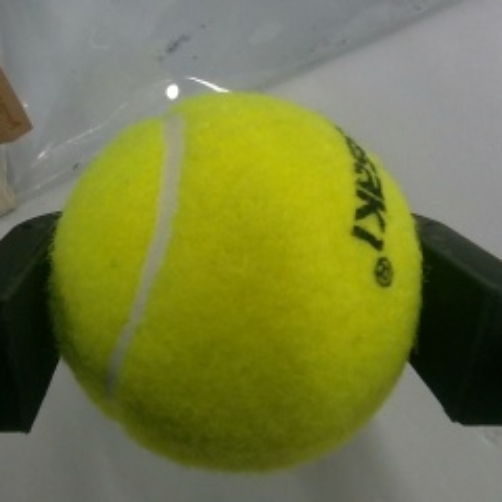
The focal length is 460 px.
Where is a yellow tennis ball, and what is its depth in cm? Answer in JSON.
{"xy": [237, 256], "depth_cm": 6.4}
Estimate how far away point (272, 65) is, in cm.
17.2
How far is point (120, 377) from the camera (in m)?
0.068
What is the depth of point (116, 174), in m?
0.073
